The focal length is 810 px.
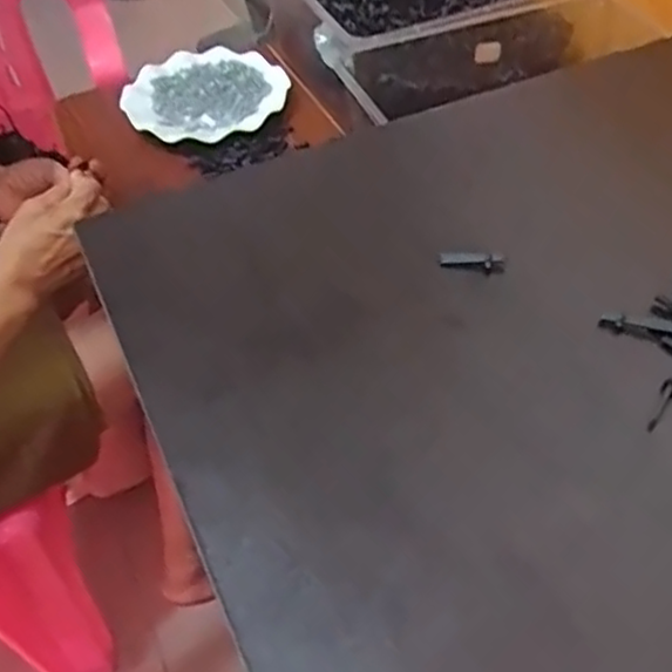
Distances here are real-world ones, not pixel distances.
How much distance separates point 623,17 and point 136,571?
0.90 metres

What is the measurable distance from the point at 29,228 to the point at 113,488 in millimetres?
670

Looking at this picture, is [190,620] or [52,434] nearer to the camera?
[52,434]

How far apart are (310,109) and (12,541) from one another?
1.963 ft

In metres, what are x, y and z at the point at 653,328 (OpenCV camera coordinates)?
(0.163, -0.004, 0.413)

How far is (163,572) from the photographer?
1.09 metres

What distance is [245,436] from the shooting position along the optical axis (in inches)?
16.46

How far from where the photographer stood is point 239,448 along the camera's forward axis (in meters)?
0.41

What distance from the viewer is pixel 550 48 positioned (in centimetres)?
90.6

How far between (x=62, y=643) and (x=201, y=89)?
2.288ft

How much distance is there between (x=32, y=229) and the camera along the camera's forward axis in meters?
0.66

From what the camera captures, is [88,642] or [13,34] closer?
[88,642]

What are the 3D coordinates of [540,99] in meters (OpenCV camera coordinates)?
(0.140, -0.162, 0.551)

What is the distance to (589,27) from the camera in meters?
0.87

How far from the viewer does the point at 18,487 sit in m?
0.87

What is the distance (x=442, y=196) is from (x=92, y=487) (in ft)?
2.91

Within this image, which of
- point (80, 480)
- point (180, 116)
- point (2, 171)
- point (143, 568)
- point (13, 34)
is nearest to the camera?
point (2, 171)

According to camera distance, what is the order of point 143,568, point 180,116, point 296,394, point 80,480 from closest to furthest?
point 296,394 → point 180,116 → point 143,568 → point 80,480

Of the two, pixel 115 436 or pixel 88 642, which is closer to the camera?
pixel 88 642

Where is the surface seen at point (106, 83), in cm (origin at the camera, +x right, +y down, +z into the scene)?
(-33.4, -36.7, 117.2)

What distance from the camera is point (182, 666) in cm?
106.4

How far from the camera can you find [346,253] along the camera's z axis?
51.8 centimetres

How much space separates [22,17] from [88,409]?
0.85 meters
